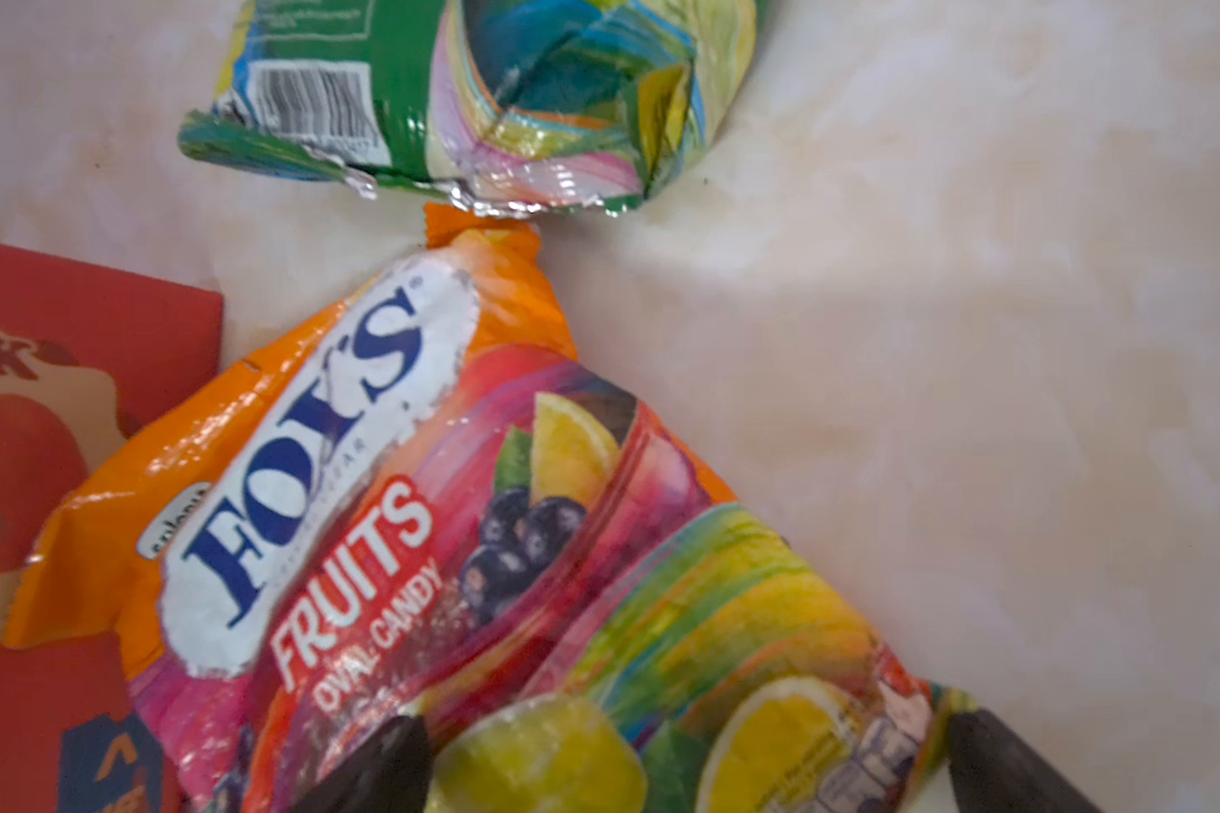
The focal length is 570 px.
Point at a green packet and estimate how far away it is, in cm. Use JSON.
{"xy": [497, 62], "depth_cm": 10.7}
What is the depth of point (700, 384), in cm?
12.2
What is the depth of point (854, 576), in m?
0.11
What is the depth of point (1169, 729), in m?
0.10
